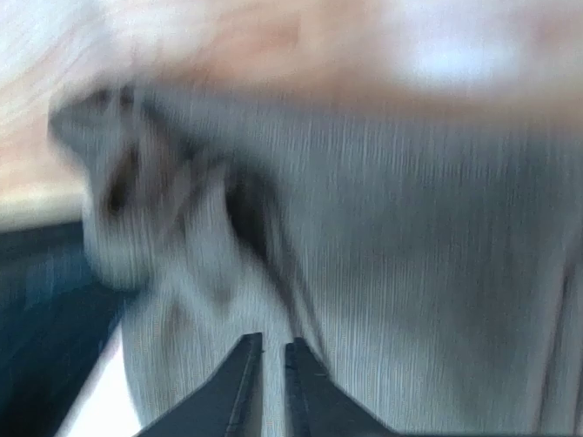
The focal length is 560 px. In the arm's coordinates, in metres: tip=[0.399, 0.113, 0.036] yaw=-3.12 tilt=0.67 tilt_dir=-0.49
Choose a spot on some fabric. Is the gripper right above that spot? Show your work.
Fabric: pixel (417, 242)
Spot straight below the gripper: (301, 316)
Error right in the picture: about 0.030 m
Error up in the picture: about 0.031 m
Picture right, in the arm's axes = (cos(yaw), sin(yaw)) = (cos(-3.12), sin(-3.12)) = (-1.000, -0.022)
Picture up, in the arm's axes = (-sin(yaw), cos(yaw)) = (0.022, -1.000)
Move = error right * picture right + error up * picture up = 0.030 * (-1.000, -0.022) + 0.031 * (0.022, -1.000) = (-0.029, -0.032) m
Target = tip + move = (0.399, 0.113) + (-0.029, -0.032) = (0.370, 0.081) m
Length of the move = sqrt((-0.029)^2 + (-0.032)^2) = 0.043 m
Lined up (within 0.02 m)? 0.043 >= 0.02, so no
